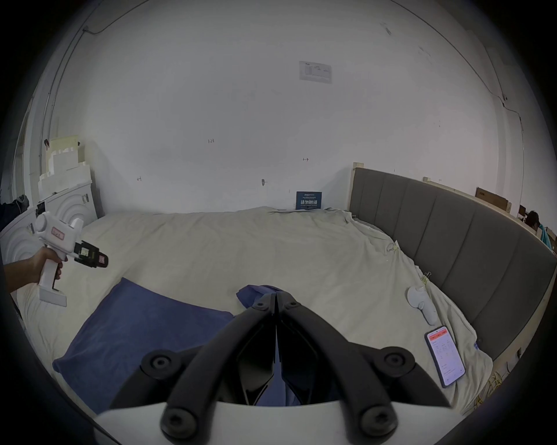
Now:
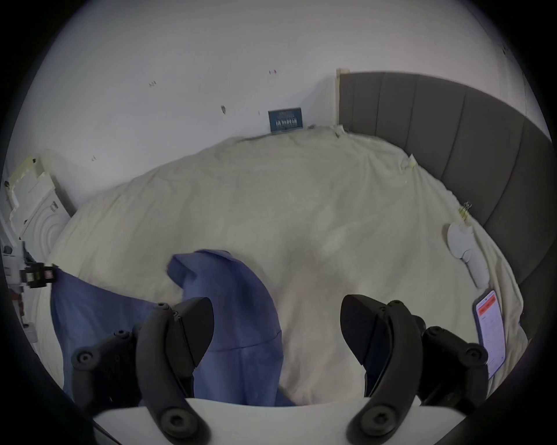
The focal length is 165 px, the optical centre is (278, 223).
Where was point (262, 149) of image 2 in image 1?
[291, 225]
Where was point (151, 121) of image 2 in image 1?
[202, 172]
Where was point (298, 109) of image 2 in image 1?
[320, 193]
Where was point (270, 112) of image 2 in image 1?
[298, 192]
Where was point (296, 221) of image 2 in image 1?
[314, 280]
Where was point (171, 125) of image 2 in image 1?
[218, 182]
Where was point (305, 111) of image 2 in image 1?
[325, 194]
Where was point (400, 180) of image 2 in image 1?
[382, 259]
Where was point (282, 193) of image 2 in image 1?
[306, 262]
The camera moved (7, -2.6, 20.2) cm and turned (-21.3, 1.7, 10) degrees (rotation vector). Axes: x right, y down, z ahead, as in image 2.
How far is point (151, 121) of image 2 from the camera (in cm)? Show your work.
Match in image 1: (202, 172)
Lens distortion: too large to triangulate
Depth ≈ 59.1 cm
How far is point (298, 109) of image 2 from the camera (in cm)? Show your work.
Match in image 1: (320, 193)
Lens distortion: too large to triangulate
Depth ≈ 74.0 cm
